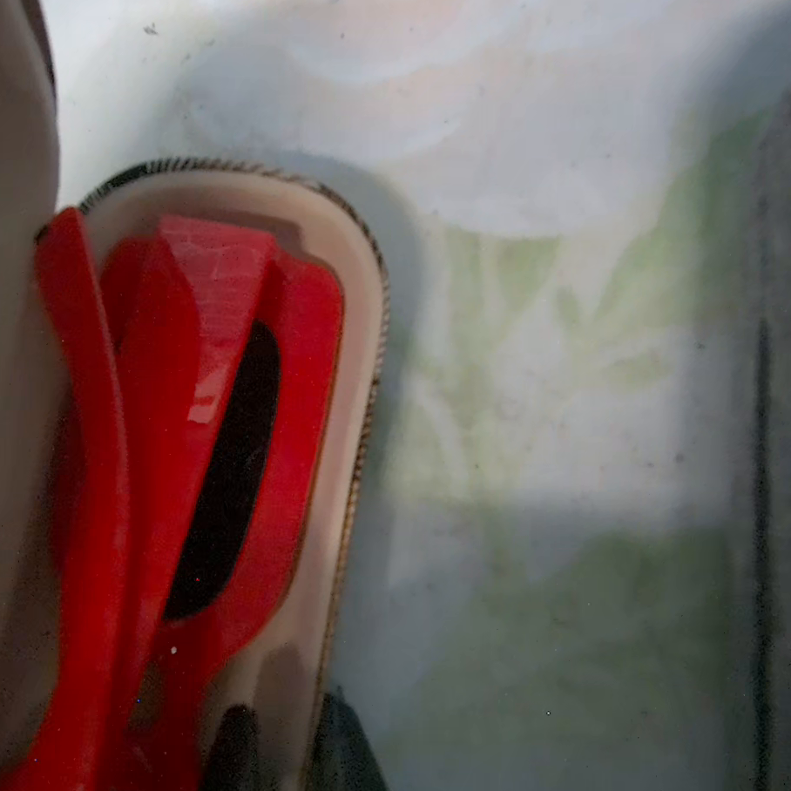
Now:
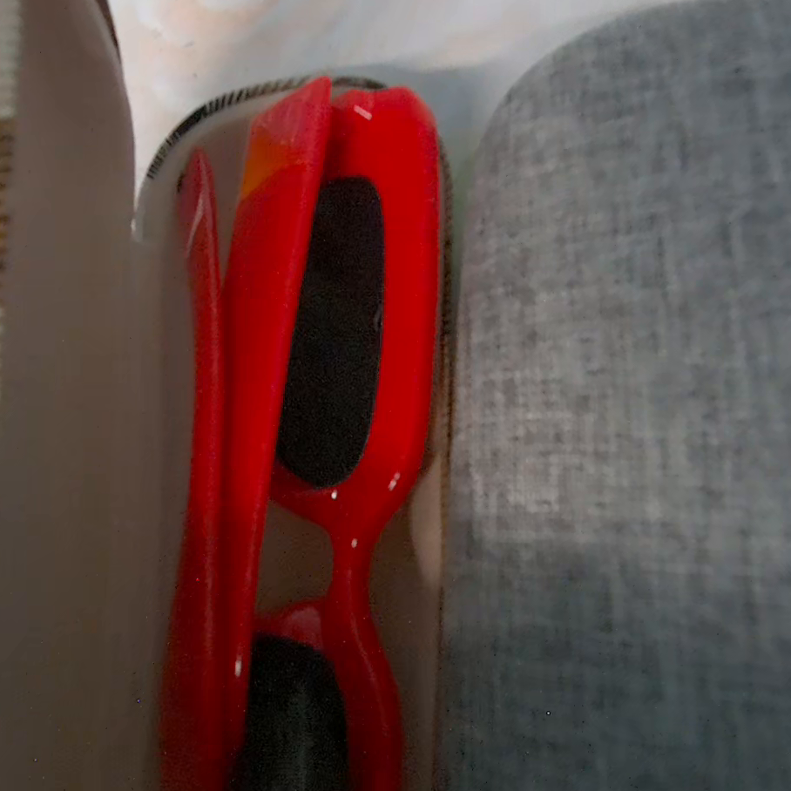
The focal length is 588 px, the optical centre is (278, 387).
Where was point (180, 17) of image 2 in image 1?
out of view
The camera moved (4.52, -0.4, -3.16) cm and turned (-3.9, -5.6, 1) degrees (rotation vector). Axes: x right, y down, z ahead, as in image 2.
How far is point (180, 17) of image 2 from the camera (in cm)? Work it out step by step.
In image 1: out of view, so can't triangulate
Depth by eye: about 15.3 cm
